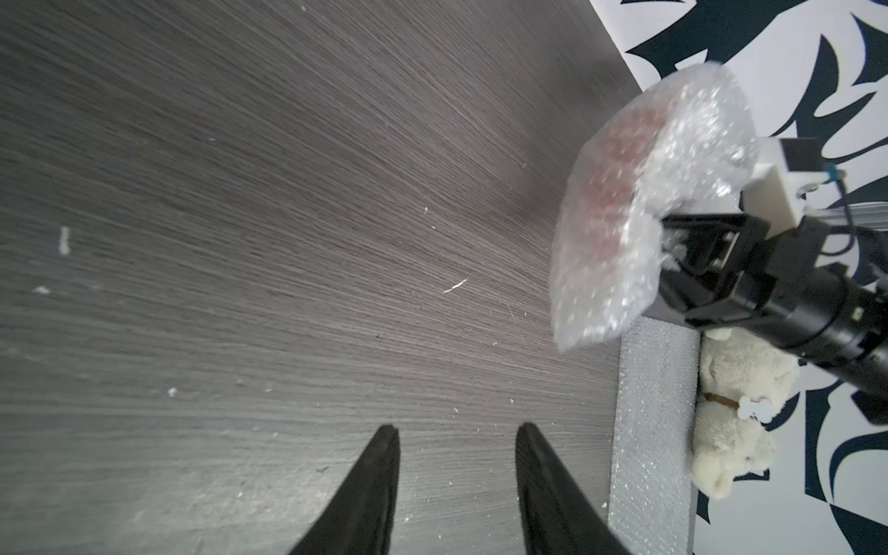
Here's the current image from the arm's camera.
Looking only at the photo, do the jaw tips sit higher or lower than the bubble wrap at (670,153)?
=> lower
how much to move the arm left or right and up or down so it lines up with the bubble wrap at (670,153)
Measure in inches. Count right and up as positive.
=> +4.9, +2.5
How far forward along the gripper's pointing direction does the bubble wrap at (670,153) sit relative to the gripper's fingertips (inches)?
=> 4.8
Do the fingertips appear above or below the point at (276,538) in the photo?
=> above
